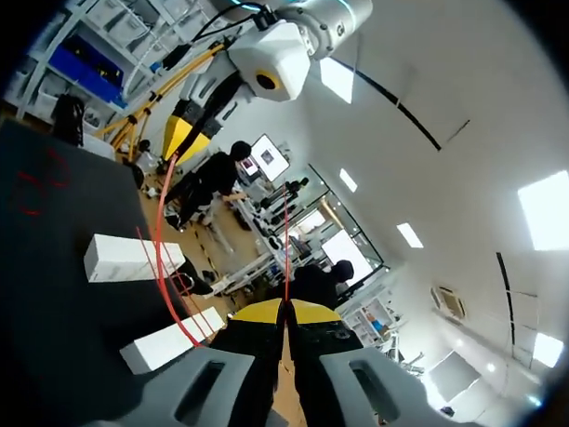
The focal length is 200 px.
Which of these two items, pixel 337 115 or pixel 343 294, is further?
pixel 343 294

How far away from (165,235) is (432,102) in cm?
274.8

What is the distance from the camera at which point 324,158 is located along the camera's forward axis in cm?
546.9

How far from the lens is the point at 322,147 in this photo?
16.106ft

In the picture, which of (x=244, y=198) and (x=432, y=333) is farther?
(x=432, y=333)

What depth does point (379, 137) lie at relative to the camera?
226.3 centimetres

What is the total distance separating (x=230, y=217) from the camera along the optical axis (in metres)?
3.877

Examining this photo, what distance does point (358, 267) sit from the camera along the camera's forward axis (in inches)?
80.51

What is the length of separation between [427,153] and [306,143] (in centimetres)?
390.3

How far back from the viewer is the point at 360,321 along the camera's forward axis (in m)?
3.858

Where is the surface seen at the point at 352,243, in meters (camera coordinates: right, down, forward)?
(0.781, 0.339, 2.131)

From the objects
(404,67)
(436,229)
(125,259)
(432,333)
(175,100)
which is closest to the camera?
(125,259)

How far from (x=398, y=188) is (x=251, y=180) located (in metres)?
2.227

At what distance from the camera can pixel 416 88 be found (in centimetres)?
111.2

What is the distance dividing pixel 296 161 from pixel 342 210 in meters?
2.104

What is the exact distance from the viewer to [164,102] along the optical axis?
5.870 feet

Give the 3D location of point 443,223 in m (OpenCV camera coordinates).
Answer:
(2.087, 0.128, 1.939)
